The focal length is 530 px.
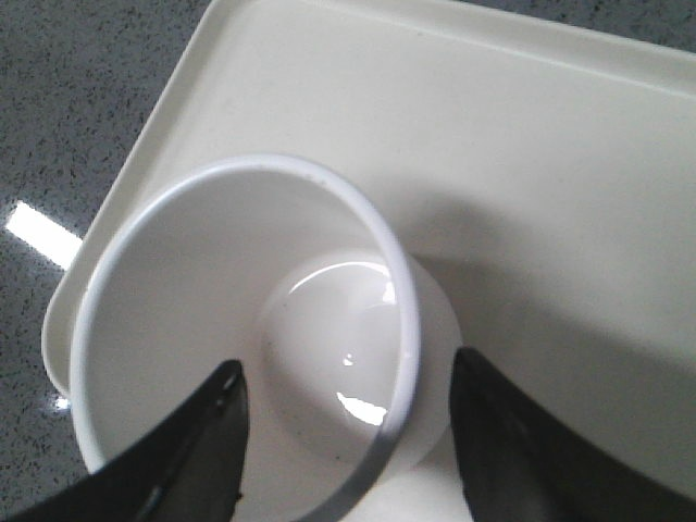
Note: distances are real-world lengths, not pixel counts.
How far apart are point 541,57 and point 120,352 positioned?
181mm

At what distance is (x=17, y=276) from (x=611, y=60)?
0.298m

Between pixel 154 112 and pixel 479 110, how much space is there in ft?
0.502

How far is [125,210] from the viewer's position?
0.864ft

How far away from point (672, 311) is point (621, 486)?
0.128m

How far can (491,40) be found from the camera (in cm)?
21.5

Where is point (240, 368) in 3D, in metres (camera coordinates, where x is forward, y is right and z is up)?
(0.109, -0.021, -0.024)

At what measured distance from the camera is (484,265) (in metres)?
0.197

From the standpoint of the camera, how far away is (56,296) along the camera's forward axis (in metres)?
0.257

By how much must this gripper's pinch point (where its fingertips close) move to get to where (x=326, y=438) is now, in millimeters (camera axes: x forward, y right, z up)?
(84, -10, -39)

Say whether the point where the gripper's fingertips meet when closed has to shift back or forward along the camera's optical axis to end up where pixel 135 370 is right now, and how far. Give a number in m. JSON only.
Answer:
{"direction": "forward", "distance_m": 0.041}

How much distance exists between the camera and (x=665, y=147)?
18.3cm

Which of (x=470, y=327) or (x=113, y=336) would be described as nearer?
(x=113, y=336)

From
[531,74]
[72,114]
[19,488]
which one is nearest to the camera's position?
[531,74]

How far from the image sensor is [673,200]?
0.587 ft

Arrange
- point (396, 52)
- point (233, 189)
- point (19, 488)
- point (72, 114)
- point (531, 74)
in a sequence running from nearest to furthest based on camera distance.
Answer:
point (233, 189) < point (531, 74) < point (396, 52) < point (19, 488) < point (72, 114)

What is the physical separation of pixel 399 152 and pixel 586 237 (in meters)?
0.079

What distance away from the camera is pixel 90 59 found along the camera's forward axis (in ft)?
1.010

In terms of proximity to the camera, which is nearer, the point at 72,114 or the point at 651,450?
the point at 651,450

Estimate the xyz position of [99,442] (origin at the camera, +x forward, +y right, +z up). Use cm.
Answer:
(13.7, -6.2, -4.9)

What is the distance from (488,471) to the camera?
9.1cm

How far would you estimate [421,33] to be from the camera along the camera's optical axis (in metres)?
0.230

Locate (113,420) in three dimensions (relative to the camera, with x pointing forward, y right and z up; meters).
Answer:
(0.144, -0.062, -0.046)

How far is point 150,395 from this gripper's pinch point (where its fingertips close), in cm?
7.5

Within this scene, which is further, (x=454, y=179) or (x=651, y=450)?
(x=454, y=179)

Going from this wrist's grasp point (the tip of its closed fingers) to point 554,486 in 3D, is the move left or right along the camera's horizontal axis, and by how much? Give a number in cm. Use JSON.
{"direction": "right", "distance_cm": 2.3}

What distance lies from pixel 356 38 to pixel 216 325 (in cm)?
14.1
